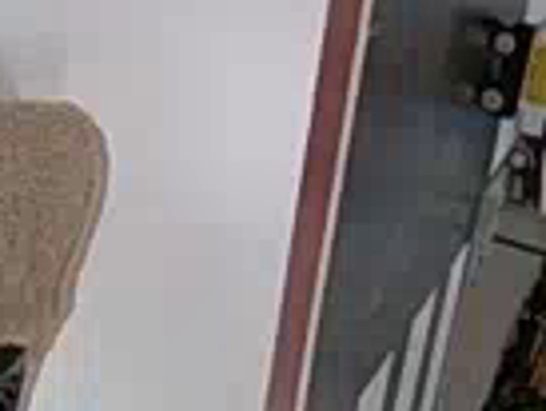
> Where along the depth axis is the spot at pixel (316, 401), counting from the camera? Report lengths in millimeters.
About 4068 mm
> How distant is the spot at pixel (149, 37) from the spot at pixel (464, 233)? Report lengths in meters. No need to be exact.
About 6.25 m
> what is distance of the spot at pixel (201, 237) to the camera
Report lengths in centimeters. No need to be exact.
About 49 cm
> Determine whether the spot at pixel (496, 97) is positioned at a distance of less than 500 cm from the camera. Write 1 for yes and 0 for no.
0
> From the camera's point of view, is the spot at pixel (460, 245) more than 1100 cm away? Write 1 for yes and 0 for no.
0
